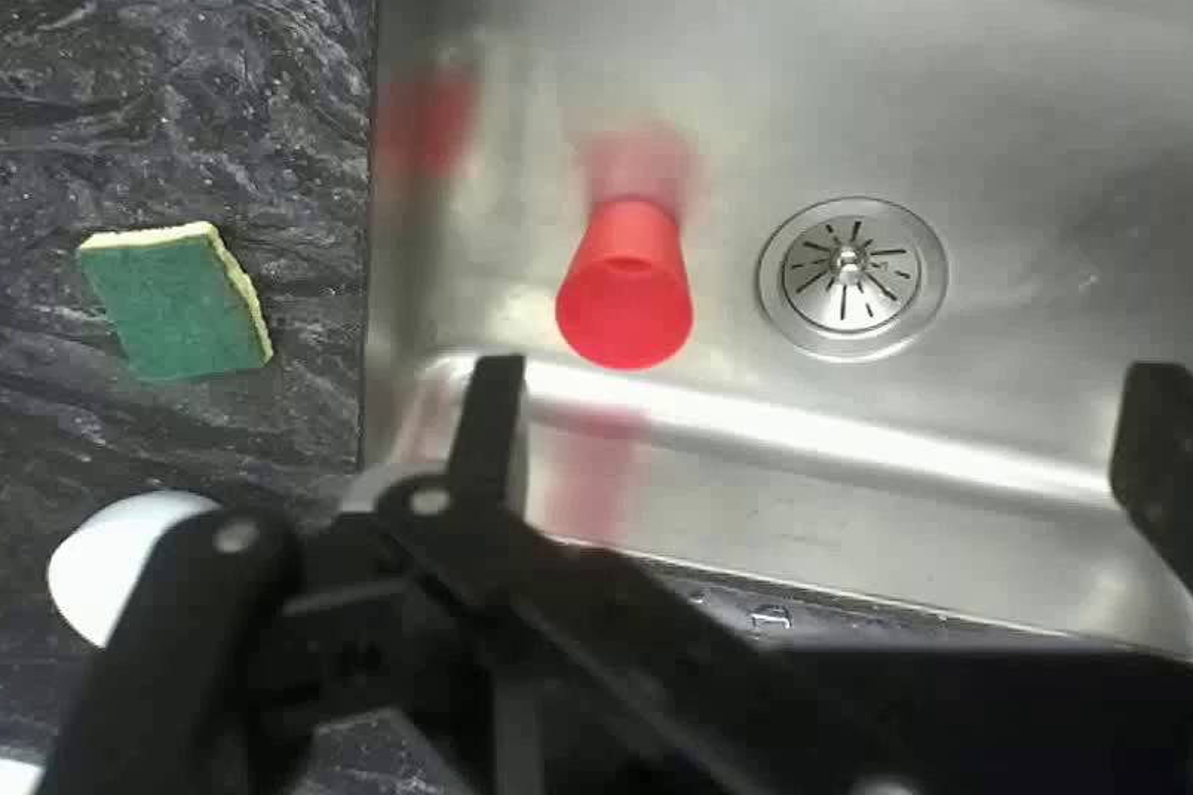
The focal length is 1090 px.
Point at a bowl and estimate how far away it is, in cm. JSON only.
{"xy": [106, 567], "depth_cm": 59.7}
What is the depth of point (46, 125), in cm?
50.4
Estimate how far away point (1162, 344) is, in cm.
67.7
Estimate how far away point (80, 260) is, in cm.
52.5
